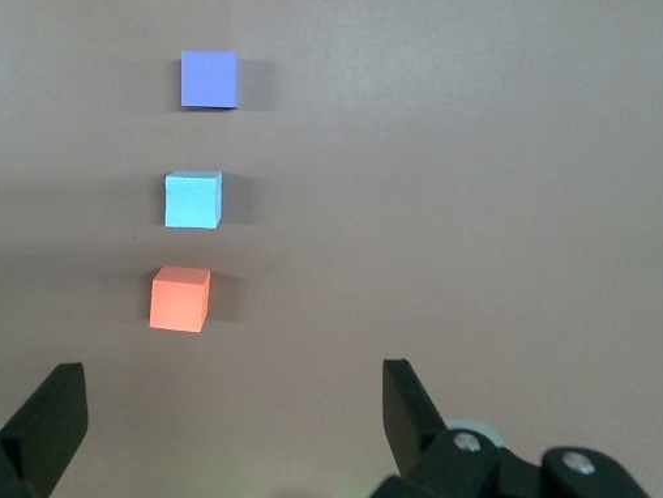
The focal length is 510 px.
Describe the move, relative to the hand, that would put the fingertips at the blue block @ x=193, y=191. (Unit: cm)
=> 7.0 centimetres to the left, 0.6 centimetres up, 41.5 centimetres forward.
